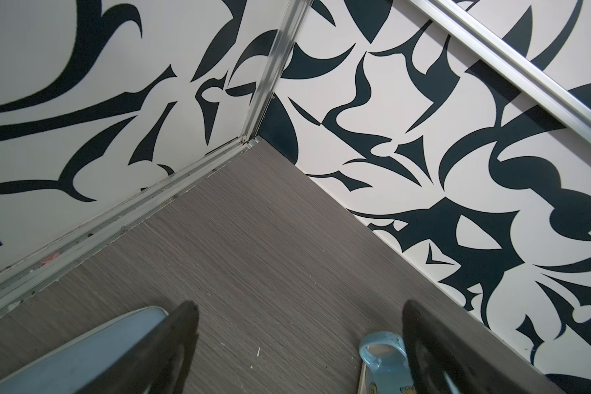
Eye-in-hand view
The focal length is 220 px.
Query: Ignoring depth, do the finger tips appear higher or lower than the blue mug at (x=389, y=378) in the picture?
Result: Higher.
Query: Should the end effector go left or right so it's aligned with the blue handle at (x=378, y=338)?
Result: Right.
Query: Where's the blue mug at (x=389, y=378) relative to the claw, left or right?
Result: Right.
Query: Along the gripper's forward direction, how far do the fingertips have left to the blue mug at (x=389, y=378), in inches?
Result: 4.2 in.
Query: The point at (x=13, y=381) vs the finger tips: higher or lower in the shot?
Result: Lower.
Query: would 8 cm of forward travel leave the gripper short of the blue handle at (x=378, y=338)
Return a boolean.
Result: True
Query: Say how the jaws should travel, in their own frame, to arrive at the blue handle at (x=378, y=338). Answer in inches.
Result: Right: 4.8 in / down: 9.6 in / forward: 5.3 in.
